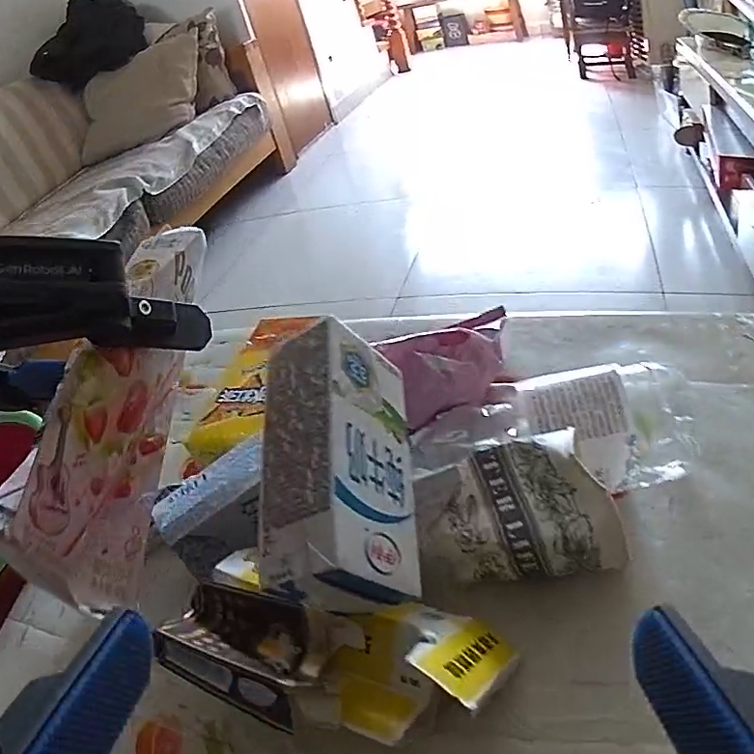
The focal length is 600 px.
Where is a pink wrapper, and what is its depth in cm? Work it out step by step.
Location: (448, 367)
Edges: (440, 329), (463, 405)
Apparent span = sqrt((463 - 440)^2 + (405 - 329)^2) = 79 px
True span ≈ 4.4 cm
Depth = focal length * true span / apparent span = 600 * 4.4 / 79 = 33.4 cm
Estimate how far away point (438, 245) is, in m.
1.48
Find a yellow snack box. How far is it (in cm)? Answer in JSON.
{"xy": [234, 415], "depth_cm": 35.9}
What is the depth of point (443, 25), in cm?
383.5
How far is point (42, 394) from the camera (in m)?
0.22
